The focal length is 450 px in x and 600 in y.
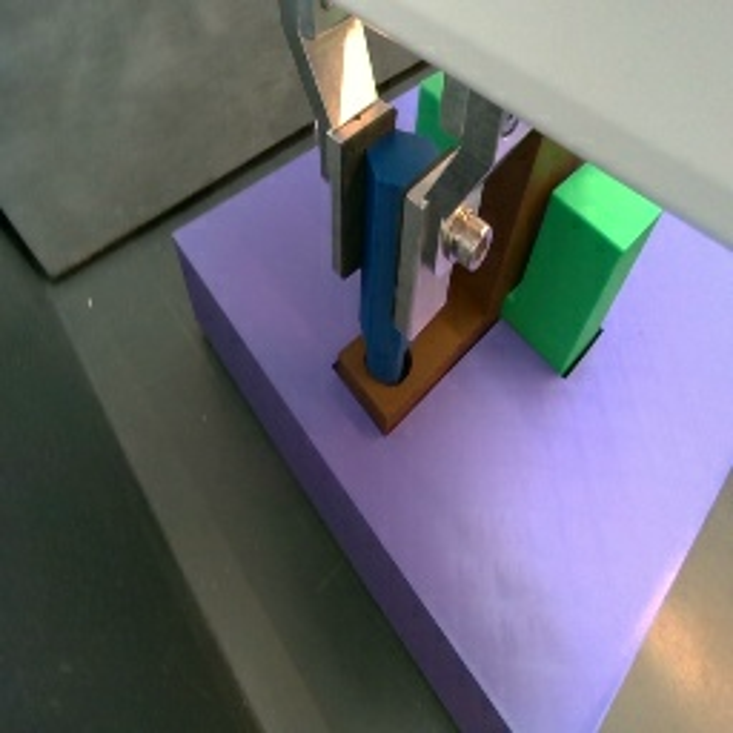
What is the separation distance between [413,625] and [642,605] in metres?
0.079

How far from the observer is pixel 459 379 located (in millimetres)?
191

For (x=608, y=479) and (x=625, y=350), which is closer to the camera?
(x=608, y=479)

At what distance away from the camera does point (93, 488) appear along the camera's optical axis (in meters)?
0.179

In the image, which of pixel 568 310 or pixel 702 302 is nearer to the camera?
pixel 568 310

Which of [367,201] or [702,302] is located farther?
[702,302]

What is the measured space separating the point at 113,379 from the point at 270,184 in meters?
0.119

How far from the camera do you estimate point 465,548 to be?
15.9 centimetres

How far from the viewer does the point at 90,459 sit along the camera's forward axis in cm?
19.1

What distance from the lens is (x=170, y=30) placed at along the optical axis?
0.296 m

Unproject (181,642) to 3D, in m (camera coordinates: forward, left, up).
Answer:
(0.168, 0.067, -0.078)

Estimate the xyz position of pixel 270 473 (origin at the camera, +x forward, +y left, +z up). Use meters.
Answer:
(0.227, 0.044, -0.039)

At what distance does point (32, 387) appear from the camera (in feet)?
0.605

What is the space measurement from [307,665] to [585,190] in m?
0.179

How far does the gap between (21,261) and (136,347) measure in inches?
3.13

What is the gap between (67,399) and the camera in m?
0.208

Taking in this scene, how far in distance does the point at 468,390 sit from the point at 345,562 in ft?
0.270

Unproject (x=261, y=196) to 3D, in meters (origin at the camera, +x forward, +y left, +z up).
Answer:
(0.239, 0.051, 0.069)

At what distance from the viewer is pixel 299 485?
0.735ft

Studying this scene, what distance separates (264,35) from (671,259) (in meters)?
0.289

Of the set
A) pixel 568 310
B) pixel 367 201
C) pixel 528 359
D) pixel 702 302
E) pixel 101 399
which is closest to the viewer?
pixel 367 201

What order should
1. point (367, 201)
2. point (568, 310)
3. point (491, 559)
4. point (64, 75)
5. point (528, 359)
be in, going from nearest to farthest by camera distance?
point (367, 201) < point (491, 559) < point (568, 310) < point (528, 359) < point (64, 75)

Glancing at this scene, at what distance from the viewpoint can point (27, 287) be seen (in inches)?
9.77
